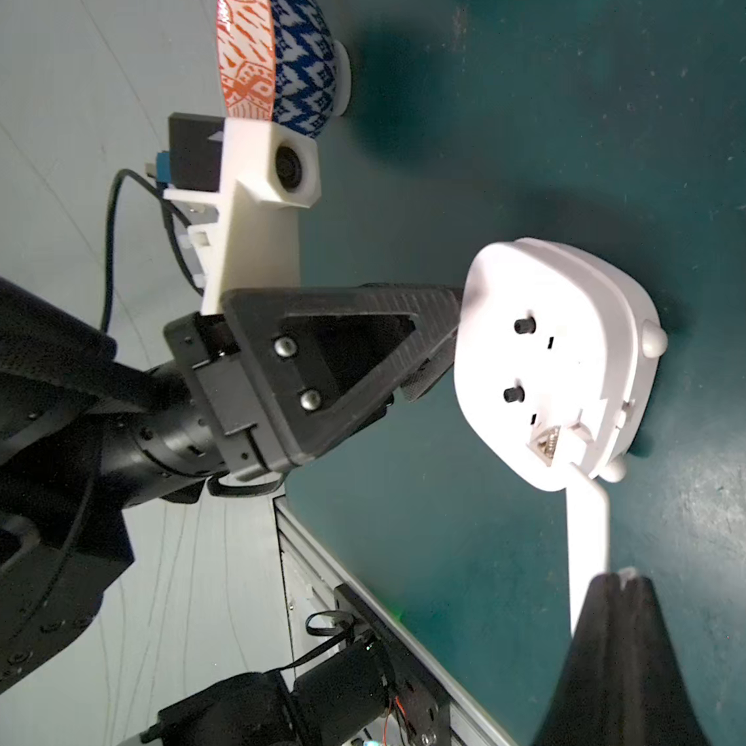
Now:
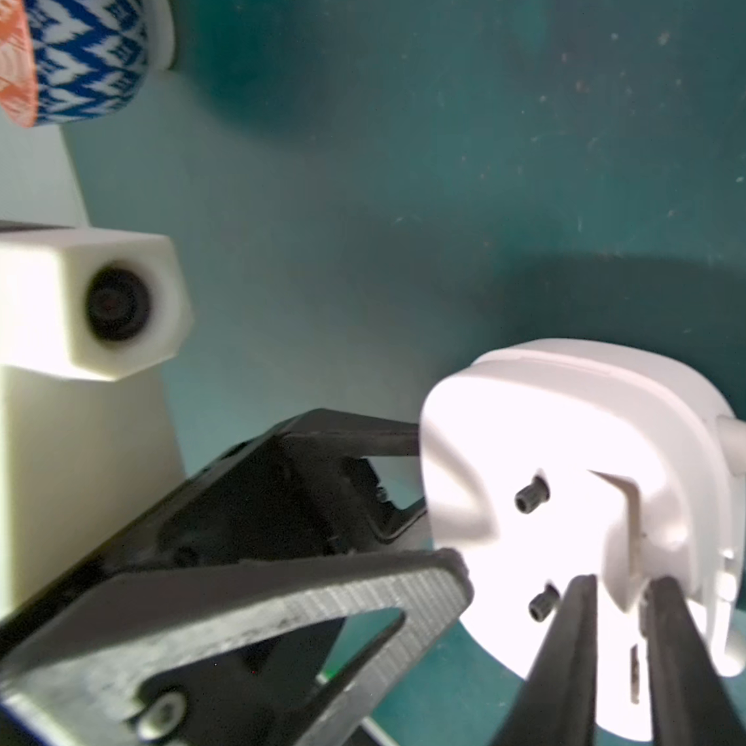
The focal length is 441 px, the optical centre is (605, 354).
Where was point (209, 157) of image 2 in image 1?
[361, 176]
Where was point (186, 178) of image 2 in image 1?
[341, 193]
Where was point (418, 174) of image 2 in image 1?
[515, 174]
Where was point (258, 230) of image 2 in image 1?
[391, 226]
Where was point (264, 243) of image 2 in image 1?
[394, 236]
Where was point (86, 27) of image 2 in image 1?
[309, 86]
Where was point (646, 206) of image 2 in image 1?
[670, 181]
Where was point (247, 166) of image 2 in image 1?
[389, 180]
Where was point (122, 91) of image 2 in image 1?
[318, 128]
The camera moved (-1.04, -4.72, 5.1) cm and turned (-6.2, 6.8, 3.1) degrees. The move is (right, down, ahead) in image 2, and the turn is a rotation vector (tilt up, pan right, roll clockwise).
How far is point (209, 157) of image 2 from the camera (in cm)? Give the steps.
Match in image 1: (361, 176)
Lens distortion: small, but non-square pixels can throw off triangulation
Depth by eye ≈ 24.4 cm
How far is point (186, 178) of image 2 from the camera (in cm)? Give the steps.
Match in image 1: (341, 193)
Lens distortion: small, but non-square pixels can throw off triangulation
Depth by eye ≈ 26.4 cm
